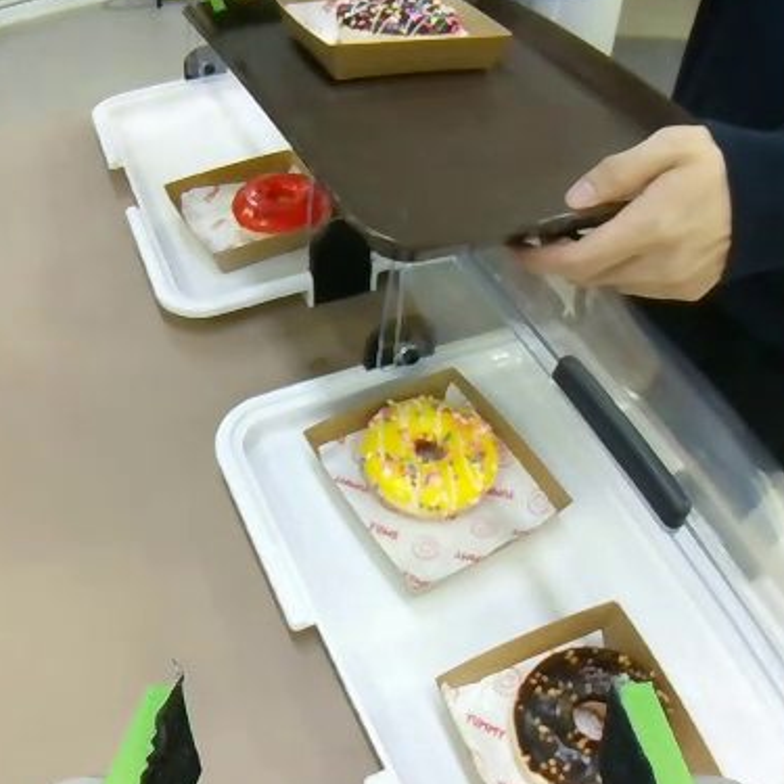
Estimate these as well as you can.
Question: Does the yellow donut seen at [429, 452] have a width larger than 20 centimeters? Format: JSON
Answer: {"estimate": false}

